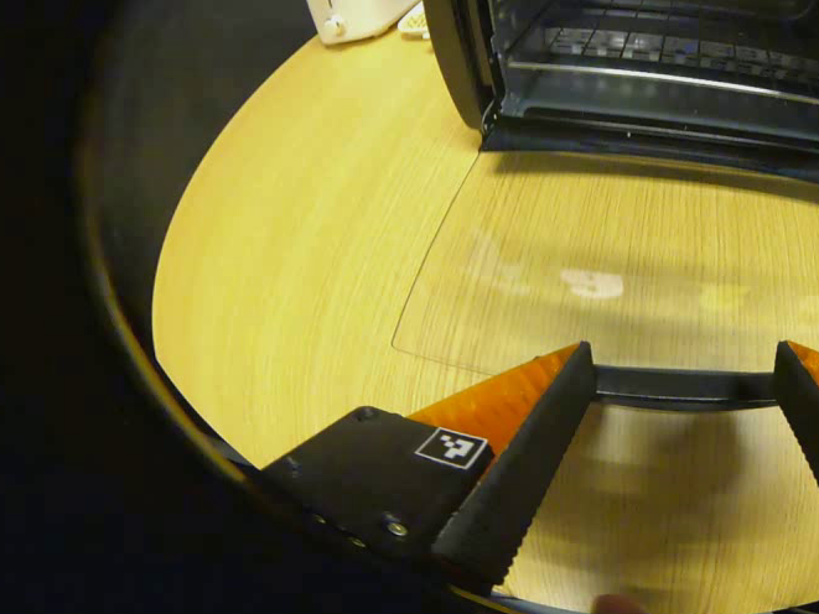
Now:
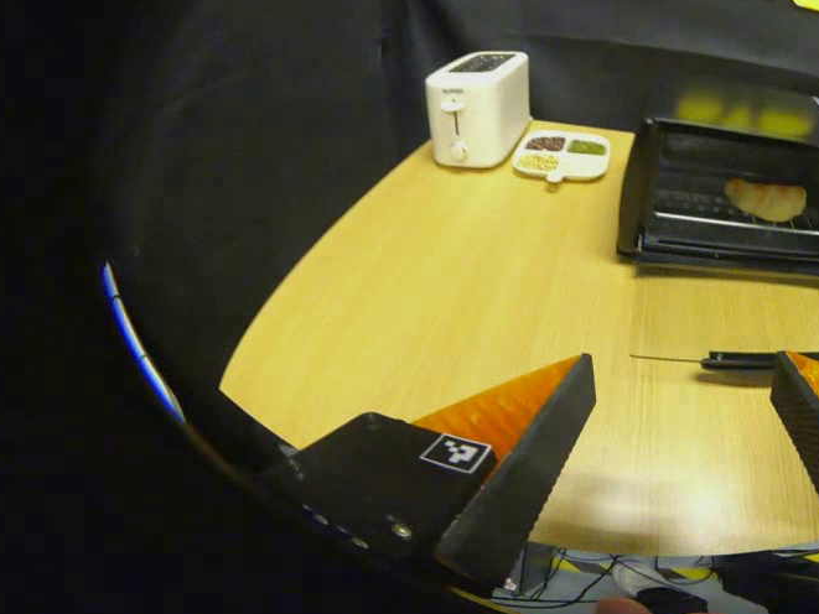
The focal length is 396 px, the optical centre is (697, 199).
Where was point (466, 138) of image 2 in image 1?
[339, 9]
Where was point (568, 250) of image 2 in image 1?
[417, 137]
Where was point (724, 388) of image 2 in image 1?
hidden
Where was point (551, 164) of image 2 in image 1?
hidden
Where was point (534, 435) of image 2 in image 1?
on the gripper
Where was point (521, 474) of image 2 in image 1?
on the gripper
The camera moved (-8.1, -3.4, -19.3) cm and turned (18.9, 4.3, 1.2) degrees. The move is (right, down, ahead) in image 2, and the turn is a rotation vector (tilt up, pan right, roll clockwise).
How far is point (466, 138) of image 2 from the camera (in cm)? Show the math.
Same point in image 1: (339, 9)
Lens distortion: too large to triangulate
Depth by eye: about 46.7 cm
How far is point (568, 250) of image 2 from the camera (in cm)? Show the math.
Same point in image 1: (417, 137)
Lens distortion: too large to triangulate
Depth by eye: about 41.5 cm
